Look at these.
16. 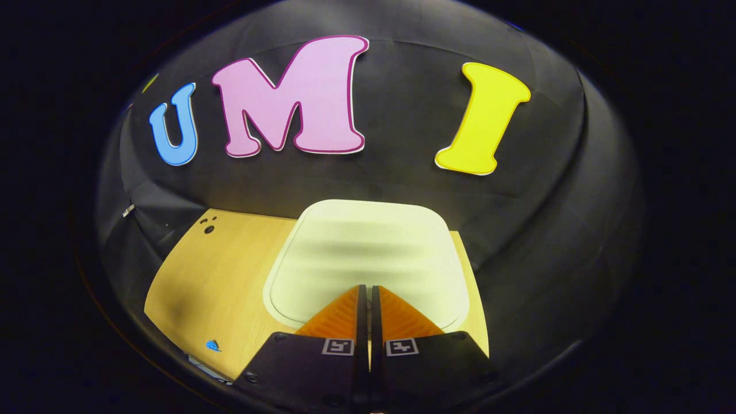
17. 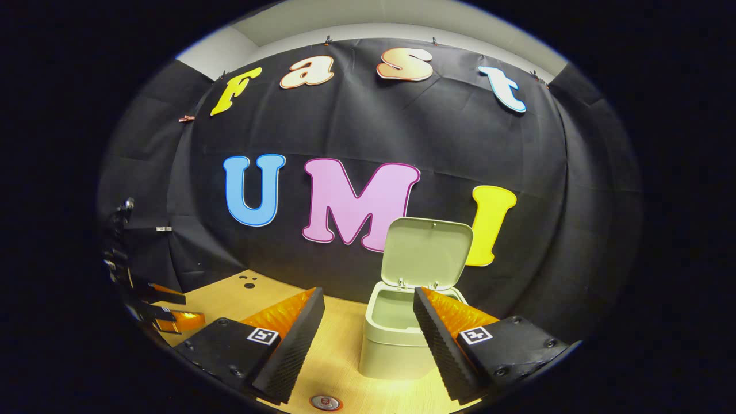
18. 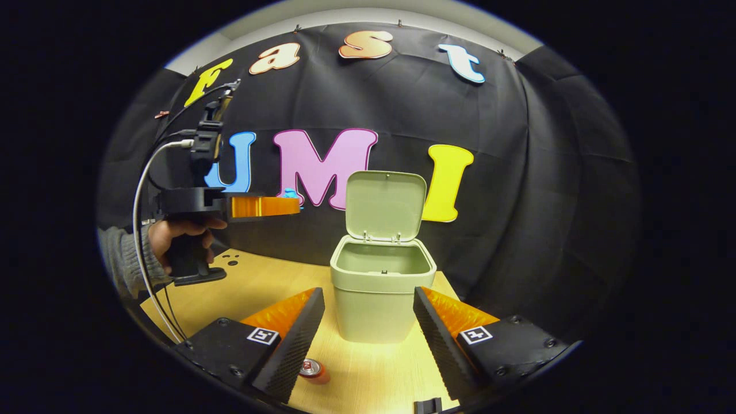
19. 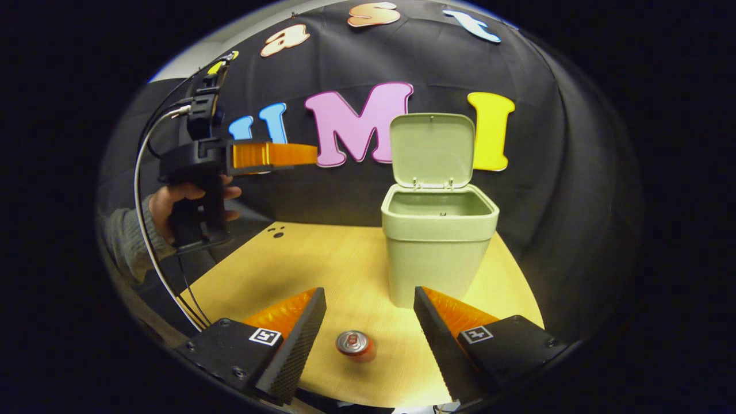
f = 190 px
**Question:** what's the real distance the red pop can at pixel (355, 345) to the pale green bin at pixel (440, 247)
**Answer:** 225 mm

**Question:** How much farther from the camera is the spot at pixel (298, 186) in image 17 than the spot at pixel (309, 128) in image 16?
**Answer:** 247 mm

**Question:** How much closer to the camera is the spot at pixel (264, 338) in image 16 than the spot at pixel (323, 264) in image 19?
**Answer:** 294 mm

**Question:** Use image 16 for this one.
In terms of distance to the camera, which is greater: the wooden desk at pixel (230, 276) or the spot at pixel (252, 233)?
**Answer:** The spot at pixel (252, 233)

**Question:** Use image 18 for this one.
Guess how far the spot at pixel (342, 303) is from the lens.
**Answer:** 313 mm

